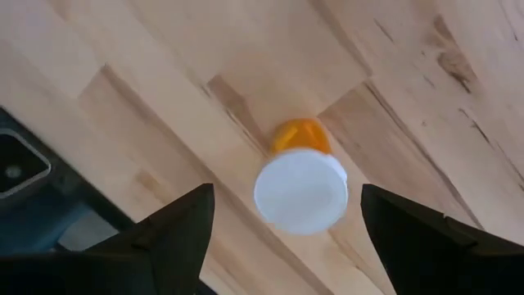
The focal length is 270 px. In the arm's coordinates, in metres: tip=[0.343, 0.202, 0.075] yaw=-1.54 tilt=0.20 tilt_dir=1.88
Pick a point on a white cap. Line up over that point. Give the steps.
White cap: at (300, 184)
Going straight down, the gripper lands at: (295, 171)
Gap right in the picture ≈ 0.003 m
Gap up in the picture ≈ -0.006 m
Picture right, in the arm's axes = (cos(yaw), sin(yaw)) = (cos(-1.54), sin(-1.54)) = (0.031, -1.000)
Picture up, in the arm's axes = (-sin(yaw), cos(yaw)) = (1.000, 0.031)
Move = gap right * picture right + gap up * picture up = 0.003 * (0.031, -1.000) + (-0.006) * (1.000, 0.031) = (-0.006, -0.003) m
Goal = tip + move = (0.343, 0.202) + (-0.006, -0.003) = (0.337, 0.199) m
Distance to move = sqrt((-0.006)^2 + (-0.003)^2) = 0.007 m
Lined up to begin with (within 0.02 m)? 0.007 < 0.02, so yes
